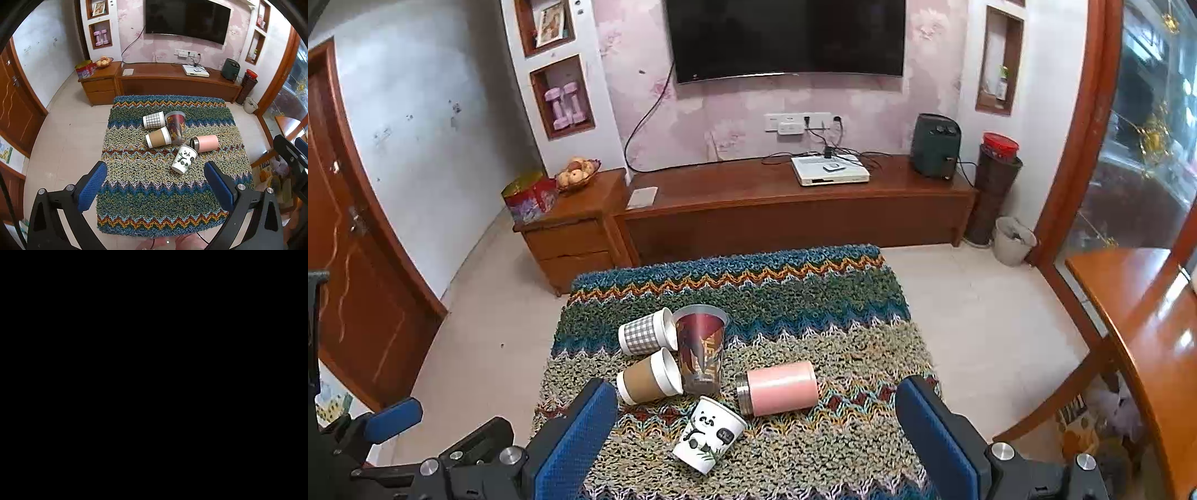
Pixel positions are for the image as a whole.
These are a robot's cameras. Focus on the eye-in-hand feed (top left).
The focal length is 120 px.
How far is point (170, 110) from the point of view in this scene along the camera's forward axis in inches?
22.52

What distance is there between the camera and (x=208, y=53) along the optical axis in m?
1.33

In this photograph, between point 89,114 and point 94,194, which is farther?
point 89,114

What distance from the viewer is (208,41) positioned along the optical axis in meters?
1.17

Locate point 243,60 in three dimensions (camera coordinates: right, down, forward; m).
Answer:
(1.357, -1.048, 1.208)

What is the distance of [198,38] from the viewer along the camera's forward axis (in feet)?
3.81

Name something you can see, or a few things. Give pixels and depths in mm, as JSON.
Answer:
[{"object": "pink steel tumbler", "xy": [205, 143], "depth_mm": 409}, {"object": "wooden TV bench", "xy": [173, 81], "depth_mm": 1326}, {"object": "brown-sleeved paper cup", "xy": [158, 137], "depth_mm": 422}, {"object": "white bin", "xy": [250, 105], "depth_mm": 1397}, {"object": "white panda cup", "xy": [183, 158], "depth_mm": 373}, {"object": "checked paper cup", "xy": [153, 119], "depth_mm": 470}]

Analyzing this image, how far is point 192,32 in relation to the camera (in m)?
1.06

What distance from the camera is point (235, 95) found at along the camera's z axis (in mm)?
1463

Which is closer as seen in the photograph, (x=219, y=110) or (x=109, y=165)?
(x=109, y=165)

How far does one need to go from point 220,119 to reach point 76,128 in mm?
1539

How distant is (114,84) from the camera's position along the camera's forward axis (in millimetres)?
1239

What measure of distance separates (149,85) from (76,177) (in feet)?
4.45

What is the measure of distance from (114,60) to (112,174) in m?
1.49

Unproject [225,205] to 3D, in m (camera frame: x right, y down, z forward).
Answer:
(0.052, 0.057, 0.061)

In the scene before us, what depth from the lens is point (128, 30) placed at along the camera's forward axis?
3.564 ft

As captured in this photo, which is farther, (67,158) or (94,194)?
(67,158)

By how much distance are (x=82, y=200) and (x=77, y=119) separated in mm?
1659
